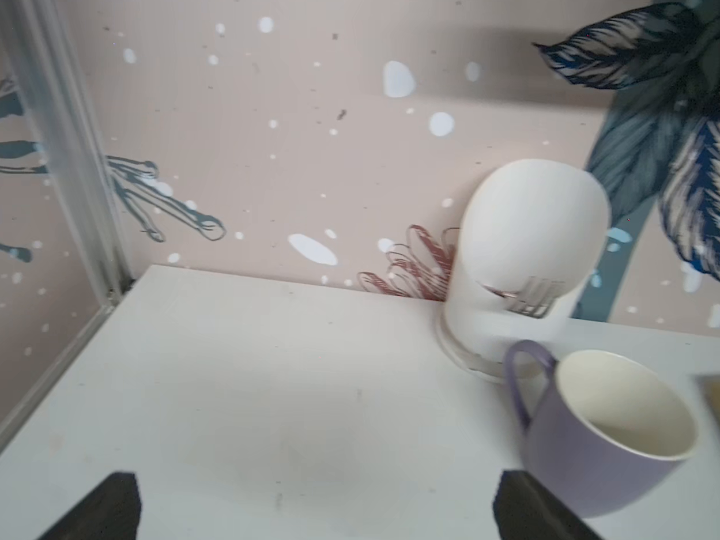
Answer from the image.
I want to know how far the point at column 586, row 15 is from the camera. Answer: ~35.7 cm
Work out how far the point at column 203, row 466 is from the point at column 233, row 336. Answer: ~13.9 cm
I'm wondering how far the fork at column 534, row 298 is from the point at column 639, row 23. Answer "missing" if you can't see it. Answer: ~25.5 cm
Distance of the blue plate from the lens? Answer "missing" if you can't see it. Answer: missing
